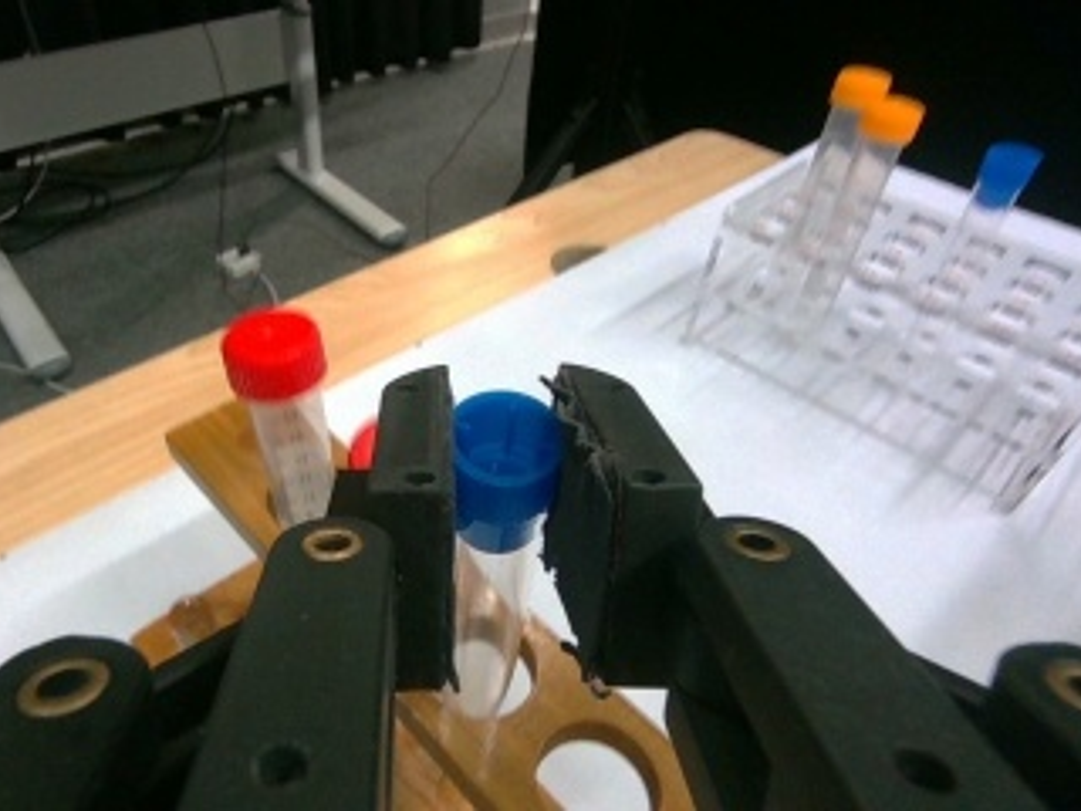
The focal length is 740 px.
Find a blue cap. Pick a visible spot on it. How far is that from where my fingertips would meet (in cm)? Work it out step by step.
Where the fingertips would meet: pixel (495, 455), depth: about 11.4 cm
Blue cap: pixel (505, 424), depth: about 10.0 cm
Ahead = object depth - fingertip depth = 10.0 - 11.4 = -1.4 cm
Right of the fingertips: about 0.0 cm
Down from the fingertips: about -0.5 cm
Distance = sqrt(ahead^2 + right^2 + down^2) = sqrt((-1.4)^2 + 0.0^2 + (-0.5)^2) = 1.5 cm
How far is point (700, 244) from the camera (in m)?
0.444
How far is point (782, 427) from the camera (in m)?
0.327
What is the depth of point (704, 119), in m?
1.313
